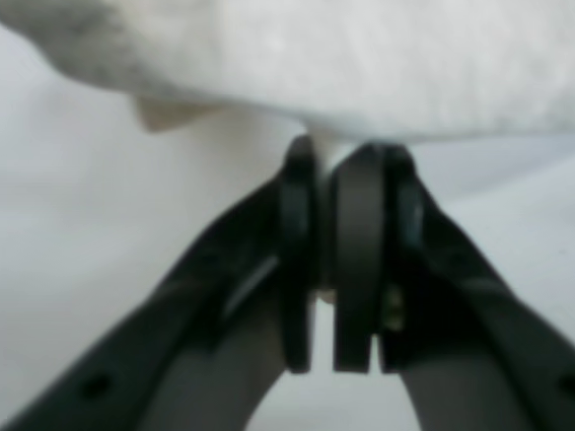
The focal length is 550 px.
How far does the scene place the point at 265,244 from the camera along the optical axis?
0.094 meters

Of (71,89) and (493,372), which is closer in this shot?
(493,372)

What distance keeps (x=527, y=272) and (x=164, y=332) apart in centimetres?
14.8

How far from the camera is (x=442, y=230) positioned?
0.305ft

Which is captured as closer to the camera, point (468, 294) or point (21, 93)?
point (468, 294)

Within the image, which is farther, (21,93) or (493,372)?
(21,93)

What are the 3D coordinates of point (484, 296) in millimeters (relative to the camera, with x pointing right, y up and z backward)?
(28, -11, -76)

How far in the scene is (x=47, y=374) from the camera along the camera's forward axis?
0.987 ft

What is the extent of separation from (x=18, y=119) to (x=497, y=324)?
0.714ft

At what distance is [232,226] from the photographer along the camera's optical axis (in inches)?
3.83

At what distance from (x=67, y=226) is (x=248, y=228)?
17.6 cm

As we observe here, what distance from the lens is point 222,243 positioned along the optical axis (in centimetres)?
9.2

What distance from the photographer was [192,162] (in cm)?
21.2

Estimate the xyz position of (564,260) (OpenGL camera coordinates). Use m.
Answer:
(0.093, -0.015, -0.177)

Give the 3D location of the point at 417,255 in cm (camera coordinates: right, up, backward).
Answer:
(2.1, -0.6, -8.7)

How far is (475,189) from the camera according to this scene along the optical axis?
7.01 inches

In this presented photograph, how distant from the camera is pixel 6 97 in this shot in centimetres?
23.0

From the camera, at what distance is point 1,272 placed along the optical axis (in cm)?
27.8

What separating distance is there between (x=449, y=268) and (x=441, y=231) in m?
0.011

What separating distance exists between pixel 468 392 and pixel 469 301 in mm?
12

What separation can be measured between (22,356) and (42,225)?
0.288ft
